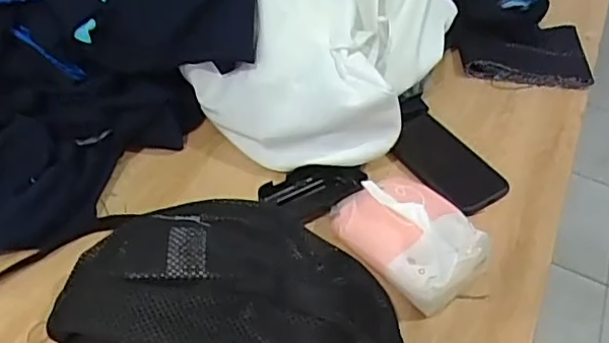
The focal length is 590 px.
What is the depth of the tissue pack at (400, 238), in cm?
53.2
